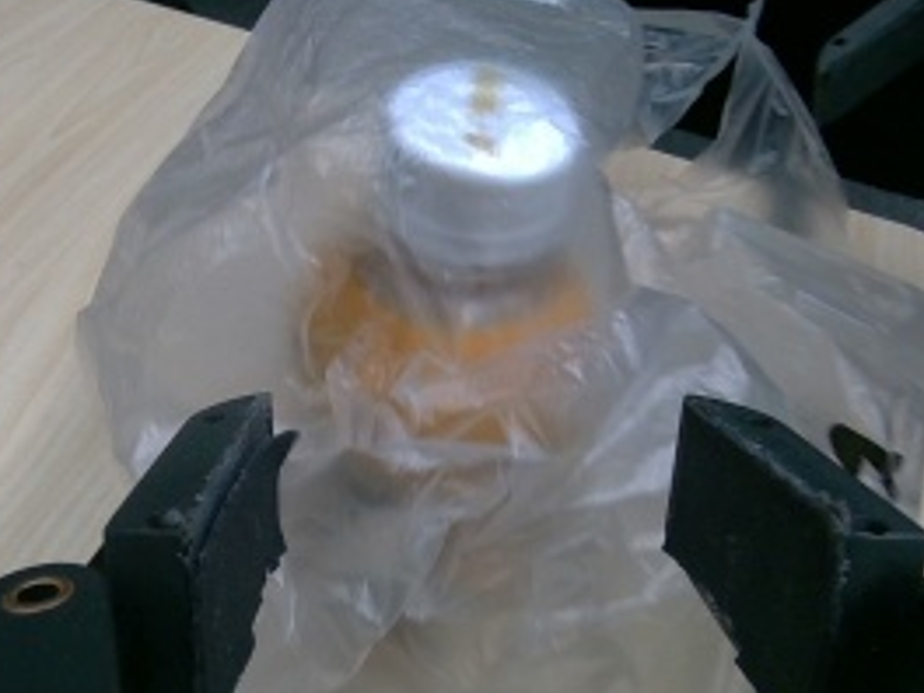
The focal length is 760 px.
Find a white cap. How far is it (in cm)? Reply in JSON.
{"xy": [484, 173], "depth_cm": 10.5}
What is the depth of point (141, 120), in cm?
37.6
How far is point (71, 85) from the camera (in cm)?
38.7
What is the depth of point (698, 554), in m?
0.10
